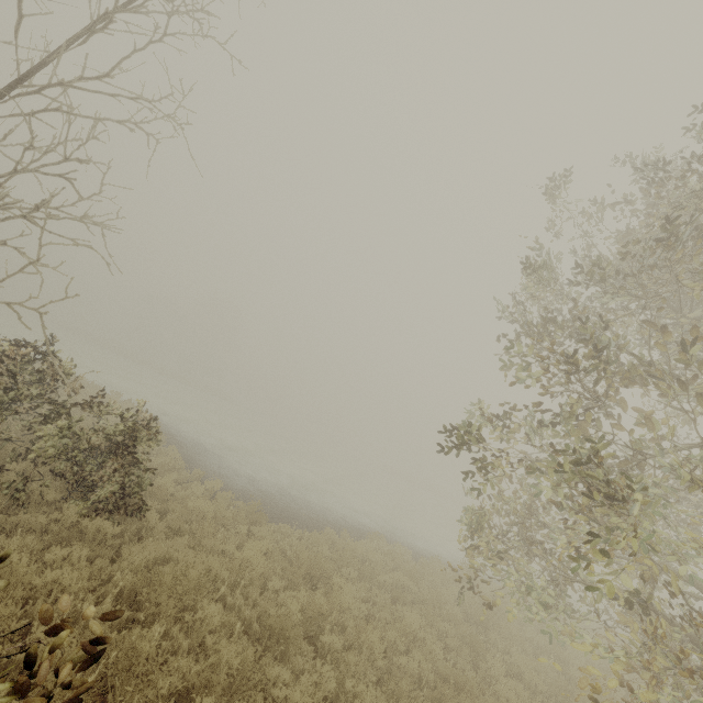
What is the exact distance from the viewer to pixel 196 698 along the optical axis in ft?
13.4

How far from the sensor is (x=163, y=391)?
3466 cm

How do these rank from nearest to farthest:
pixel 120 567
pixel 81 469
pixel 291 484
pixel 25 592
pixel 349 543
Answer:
pixel 25 592 < pixel 120 567 < pixel 81 469 < pixel 349 543 < pixel 291 484

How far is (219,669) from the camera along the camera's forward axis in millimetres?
4184

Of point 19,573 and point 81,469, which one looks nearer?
point 19,573

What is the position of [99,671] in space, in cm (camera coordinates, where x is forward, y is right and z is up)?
(391, -281, -356)

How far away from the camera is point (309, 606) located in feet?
21.3

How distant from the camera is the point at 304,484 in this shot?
20.4 m

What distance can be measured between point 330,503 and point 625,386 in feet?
52.7

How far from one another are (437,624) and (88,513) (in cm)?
833

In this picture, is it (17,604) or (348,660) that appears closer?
(17,604)

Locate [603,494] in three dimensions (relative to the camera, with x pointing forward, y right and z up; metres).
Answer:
(4.22, 3.03, -1.72)

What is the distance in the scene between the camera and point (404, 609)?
8414mm

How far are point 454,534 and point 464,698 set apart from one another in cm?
2456

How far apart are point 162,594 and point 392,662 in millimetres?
4646

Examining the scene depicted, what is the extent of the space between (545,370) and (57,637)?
221 inches

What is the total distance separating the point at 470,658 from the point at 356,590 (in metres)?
2.85

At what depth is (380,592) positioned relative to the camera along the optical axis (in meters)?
8.93

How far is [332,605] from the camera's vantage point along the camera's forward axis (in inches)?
282

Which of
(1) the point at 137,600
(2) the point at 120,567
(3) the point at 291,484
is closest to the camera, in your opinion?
(1) the point at 137,600

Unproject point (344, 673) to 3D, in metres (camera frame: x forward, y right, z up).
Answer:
(5.39, -0.11, -4.95)
